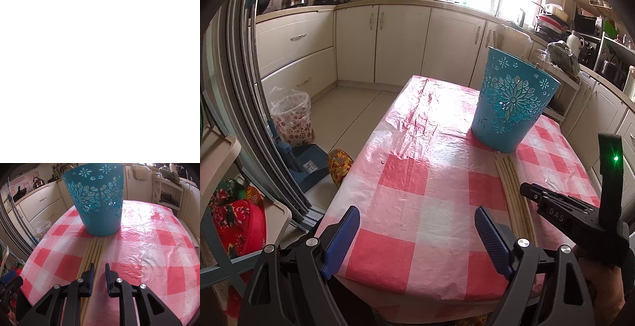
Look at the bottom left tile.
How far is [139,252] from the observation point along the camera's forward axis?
0.140 meters

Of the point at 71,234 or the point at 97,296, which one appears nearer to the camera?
the point at 97,296

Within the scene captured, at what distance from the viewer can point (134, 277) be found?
11.1cm

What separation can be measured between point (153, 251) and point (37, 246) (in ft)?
1.108

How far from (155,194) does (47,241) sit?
1190 mm

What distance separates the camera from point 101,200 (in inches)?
4.37

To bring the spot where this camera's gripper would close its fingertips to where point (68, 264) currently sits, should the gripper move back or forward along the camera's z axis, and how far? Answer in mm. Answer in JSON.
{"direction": "forward", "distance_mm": 19}

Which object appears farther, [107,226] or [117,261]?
[107,226]

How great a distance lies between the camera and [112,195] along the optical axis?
0.107 m

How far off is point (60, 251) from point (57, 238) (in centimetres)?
6.1

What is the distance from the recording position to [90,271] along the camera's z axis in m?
0.099

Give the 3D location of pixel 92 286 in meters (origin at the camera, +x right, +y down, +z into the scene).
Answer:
(-0.009, 0.045, 0.078)

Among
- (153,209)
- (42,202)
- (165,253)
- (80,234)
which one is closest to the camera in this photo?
(165,253)

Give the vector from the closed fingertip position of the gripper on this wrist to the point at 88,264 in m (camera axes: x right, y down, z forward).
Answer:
(-0.023, -0.004, 0.013)

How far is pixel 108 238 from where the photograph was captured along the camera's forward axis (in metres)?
0.179

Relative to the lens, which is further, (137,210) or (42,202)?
(42,202)

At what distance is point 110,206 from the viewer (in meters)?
0.124

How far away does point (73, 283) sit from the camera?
0.071 meters

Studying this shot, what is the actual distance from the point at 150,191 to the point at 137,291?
1169mm

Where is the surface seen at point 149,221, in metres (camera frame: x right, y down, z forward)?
(0.158, -0.082, 0.197)

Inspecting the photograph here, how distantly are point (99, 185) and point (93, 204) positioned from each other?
37mm

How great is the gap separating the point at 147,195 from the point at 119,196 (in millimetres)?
1053

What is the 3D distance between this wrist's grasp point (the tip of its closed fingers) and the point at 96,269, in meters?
0.010

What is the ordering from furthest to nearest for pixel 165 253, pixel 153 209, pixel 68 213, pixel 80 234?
1. pixel 68 213
2. pixel 153 209
3. pixel 80 234
4. pixel 165 253

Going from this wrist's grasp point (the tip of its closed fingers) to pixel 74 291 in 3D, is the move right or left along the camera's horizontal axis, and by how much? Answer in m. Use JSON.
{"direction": "left", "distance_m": 0.025}

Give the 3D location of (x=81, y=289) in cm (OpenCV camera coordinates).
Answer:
(-1.9, 4.3, 6.9)

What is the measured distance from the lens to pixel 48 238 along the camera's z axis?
0.222m
